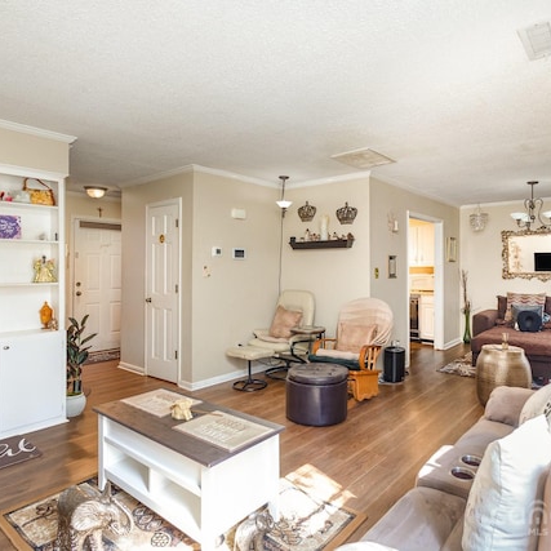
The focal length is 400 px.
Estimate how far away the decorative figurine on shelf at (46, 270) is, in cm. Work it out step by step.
Edges: (44, 255), (44, 282)
True size: about 23.9 cm
Size in pixels = 282 - 255 = 27 px
Depth = focal length * true size / size in pixels = 400 * 23.9 / 27 = 354.1 cm
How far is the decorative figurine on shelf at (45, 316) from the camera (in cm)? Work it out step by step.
Edges: (45, 301), (47, 328)
True size: about 24.4 cm
Size in pixels = sqrt((47 - 45)^2 + (328 - 301)^2) = 27 px
Depth = focal length * true size / size in pixels = 400 * 24.4 / 27 = 361.5 cm
